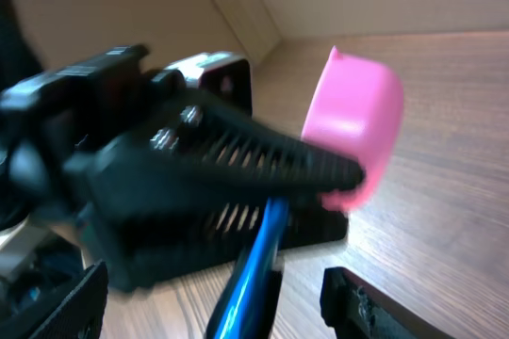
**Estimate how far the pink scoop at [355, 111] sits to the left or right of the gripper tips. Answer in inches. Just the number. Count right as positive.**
2.0

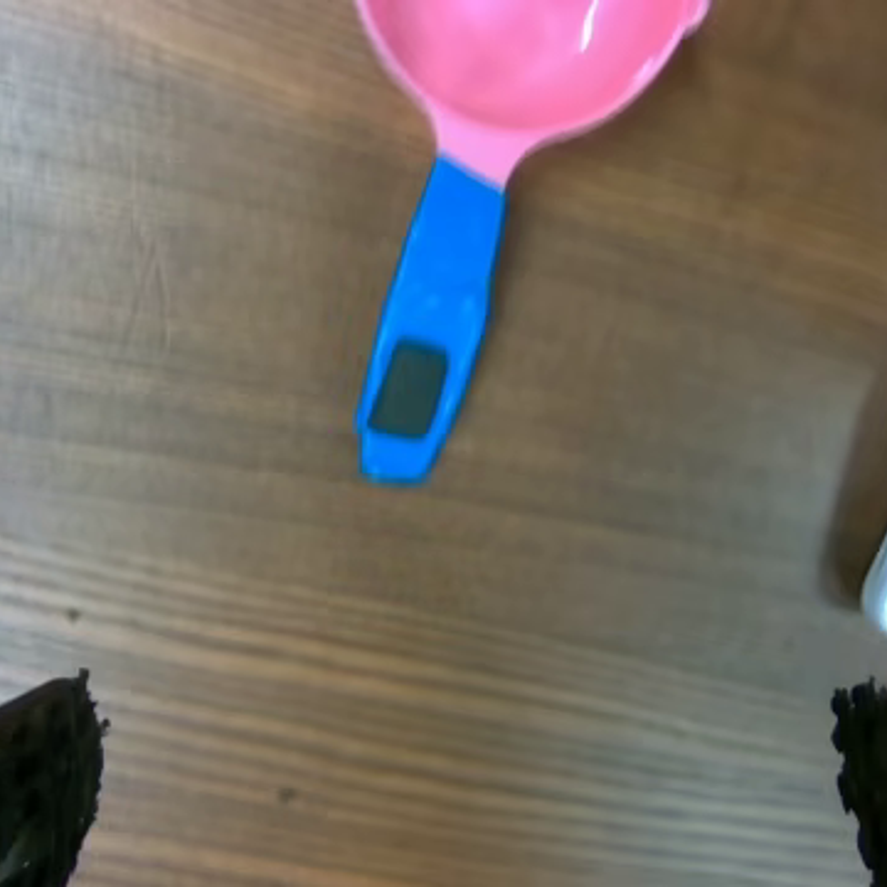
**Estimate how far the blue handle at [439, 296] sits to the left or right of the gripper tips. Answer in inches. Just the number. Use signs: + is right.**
-0.4

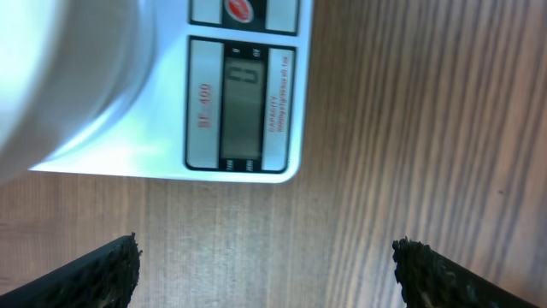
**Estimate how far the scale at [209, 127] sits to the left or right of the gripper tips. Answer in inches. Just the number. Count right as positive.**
-1.3

